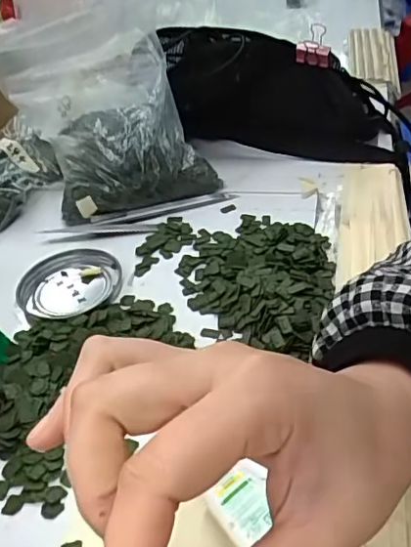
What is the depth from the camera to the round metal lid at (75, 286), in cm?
44.1
